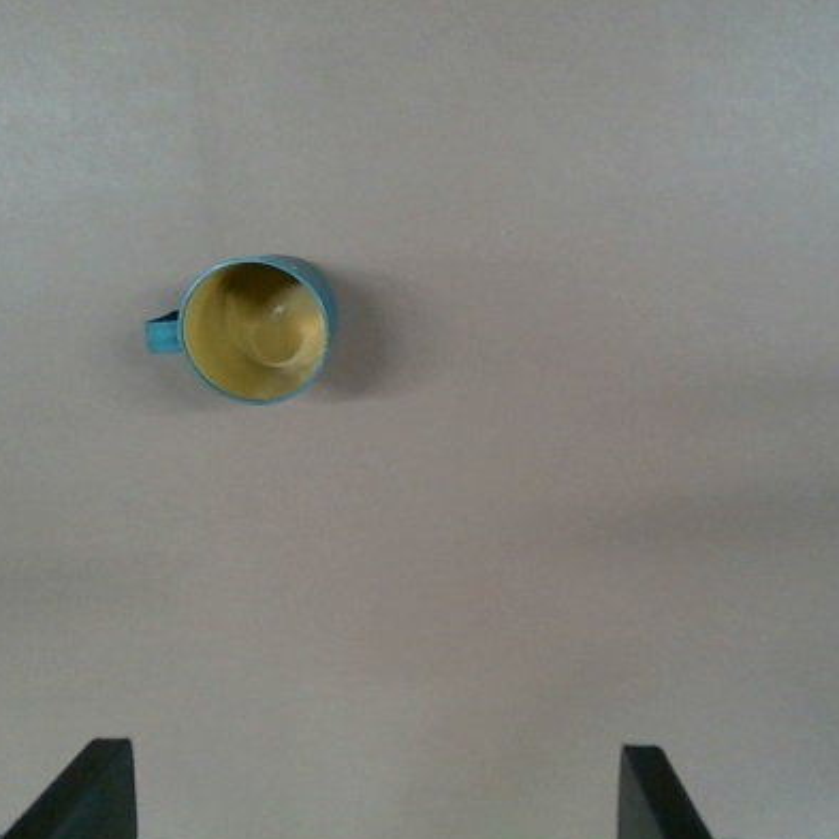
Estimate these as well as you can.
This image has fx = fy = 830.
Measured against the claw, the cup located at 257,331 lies left.
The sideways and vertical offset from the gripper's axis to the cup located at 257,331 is 11cm left and 10cm up.
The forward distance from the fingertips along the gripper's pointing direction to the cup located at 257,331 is 40cm.
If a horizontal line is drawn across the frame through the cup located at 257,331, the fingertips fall below it.
